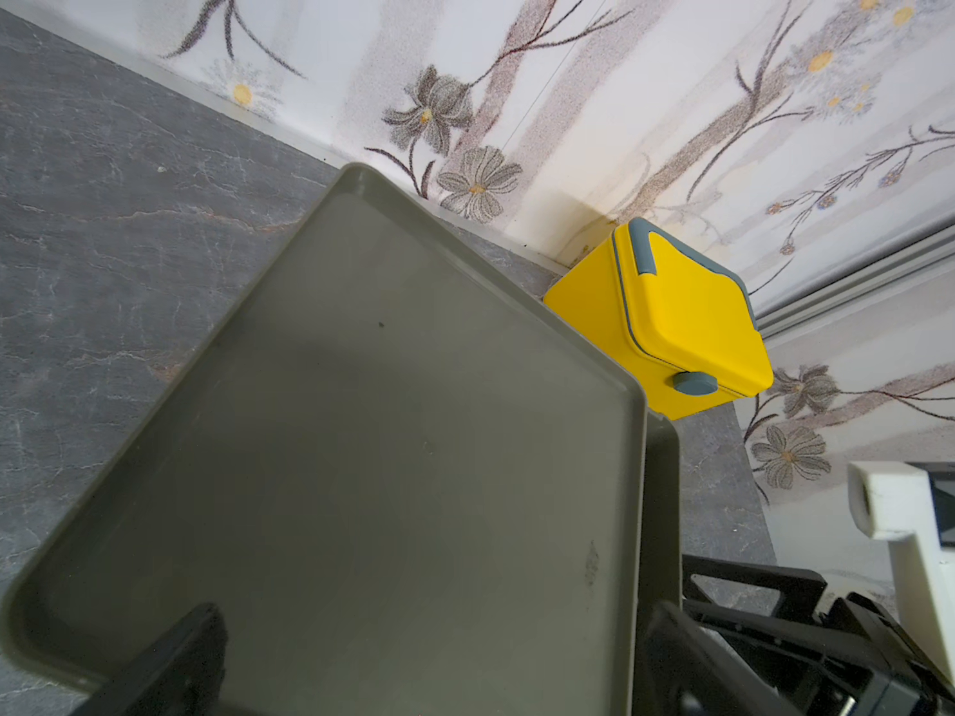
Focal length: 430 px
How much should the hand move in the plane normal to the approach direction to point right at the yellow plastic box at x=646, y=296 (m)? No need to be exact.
right: 0.21 metres, down: 0.04 metres
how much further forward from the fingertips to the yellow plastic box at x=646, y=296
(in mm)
about 357 millimetres
